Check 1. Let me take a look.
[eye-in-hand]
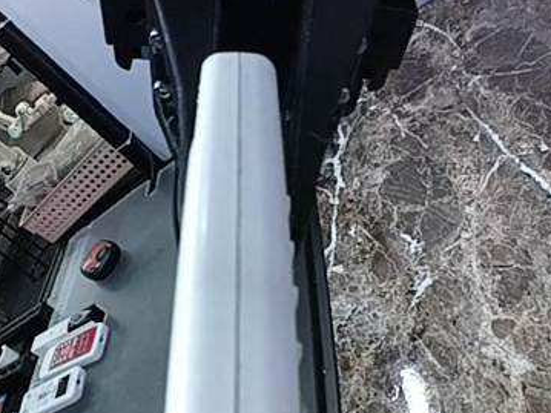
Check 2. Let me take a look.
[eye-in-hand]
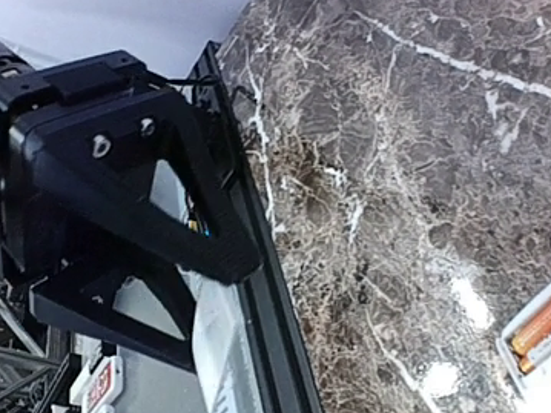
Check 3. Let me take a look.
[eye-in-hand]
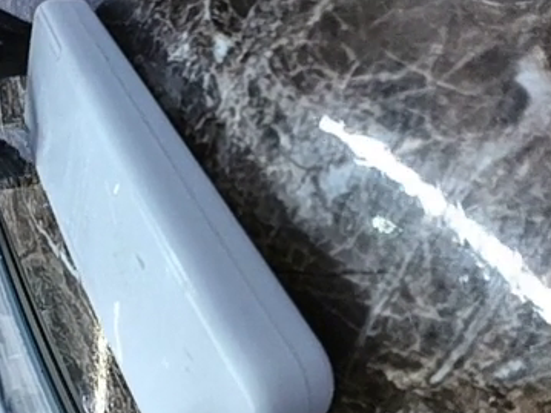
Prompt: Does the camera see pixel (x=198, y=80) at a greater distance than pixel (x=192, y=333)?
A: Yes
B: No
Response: A

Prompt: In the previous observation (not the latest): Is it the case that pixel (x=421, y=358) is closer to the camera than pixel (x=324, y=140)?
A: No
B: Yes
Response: B

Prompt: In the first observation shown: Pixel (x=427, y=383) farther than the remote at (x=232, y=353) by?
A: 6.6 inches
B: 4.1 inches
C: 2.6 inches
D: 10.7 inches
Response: D

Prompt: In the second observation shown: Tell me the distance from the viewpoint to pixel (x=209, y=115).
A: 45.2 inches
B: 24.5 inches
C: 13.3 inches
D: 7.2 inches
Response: B

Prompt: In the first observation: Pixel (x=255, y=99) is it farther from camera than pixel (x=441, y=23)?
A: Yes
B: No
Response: B

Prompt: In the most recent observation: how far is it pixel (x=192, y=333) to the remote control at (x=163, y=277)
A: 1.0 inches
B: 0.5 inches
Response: B

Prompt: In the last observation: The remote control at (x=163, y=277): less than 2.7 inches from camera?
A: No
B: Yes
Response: A

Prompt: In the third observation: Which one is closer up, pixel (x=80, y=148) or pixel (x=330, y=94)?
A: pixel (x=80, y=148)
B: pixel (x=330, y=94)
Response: B

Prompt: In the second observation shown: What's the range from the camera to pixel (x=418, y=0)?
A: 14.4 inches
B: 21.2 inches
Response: A

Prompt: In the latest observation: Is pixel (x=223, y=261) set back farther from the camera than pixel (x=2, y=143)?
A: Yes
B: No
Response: B

